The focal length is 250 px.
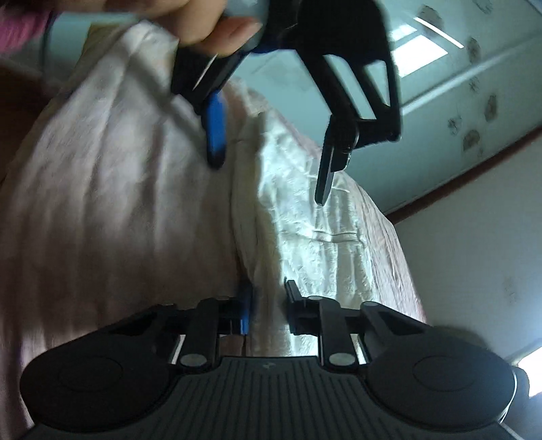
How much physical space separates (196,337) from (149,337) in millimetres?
15

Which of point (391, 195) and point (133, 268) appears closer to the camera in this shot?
point (133, 268)

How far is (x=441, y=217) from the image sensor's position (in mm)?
1247

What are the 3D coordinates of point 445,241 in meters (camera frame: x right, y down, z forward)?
(1.014, 0.063, 1.197)

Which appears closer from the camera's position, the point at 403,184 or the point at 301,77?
the point at 301,77

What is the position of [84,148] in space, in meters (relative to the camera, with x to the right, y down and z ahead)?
(-0.102, -0.045, 0.105)

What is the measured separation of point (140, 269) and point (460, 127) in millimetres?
1555

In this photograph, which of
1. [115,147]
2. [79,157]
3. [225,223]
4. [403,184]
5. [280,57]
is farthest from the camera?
[403,184]

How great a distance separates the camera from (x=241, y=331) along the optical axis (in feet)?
0.316

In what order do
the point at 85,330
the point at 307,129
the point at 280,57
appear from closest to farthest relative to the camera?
the point at 85,330
the point at 280,57
the point at 307,129

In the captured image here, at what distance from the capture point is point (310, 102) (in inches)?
32.65

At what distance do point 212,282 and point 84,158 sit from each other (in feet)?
0.336

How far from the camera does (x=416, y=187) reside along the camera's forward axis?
141.5 cm

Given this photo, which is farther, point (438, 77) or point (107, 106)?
point (438, 77)

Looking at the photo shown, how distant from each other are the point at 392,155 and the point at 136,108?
1.297 metres

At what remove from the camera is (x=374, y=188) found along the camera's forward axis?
139.7 cm

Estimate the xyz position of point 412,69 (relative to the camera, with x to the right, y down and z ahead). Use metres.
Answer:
(0.601, -0.678, 0.775)

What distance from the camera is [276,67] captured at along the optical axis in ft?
2.286

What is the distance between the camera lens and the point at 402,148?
1.127 metres

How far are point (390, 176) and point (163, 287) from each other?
1452 mm

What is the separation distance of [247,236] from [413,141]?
1.285 m

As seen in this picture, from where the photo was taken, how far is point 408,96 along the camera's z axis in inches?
34.29

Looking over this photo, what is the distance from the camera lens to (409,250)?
1341 millimetres
